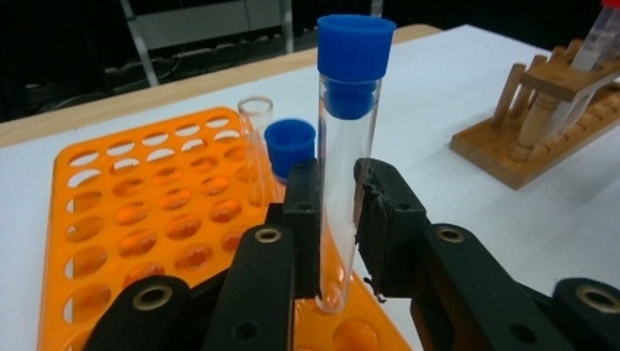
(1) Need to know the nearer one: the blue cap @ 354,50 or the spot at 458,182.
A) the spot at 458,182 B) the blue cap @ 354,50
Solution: B
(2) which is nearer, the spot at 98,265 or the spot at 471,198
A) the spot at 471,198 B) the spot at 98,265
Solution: B
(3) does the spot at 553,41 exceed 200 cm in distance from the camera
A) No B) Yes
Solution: A
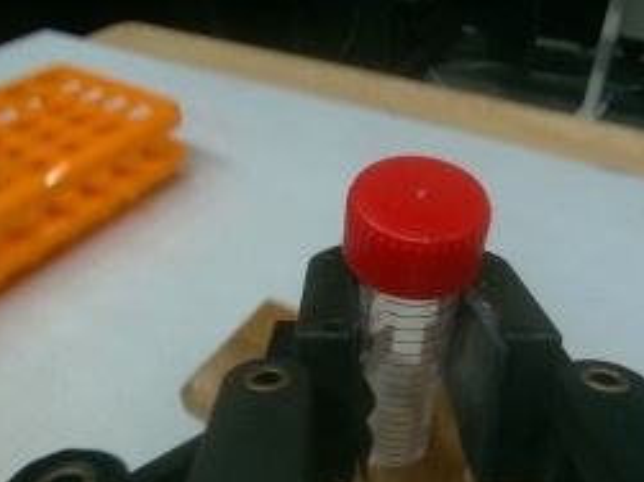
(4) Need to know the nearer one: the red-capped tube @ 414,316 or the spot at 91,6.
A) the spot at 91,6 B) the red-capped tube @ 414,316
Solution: B
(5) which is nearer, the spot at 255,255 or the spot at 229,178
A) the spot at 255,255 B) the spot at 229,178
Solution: A
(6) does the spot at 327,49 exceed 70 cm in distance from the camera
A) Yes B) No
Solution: A
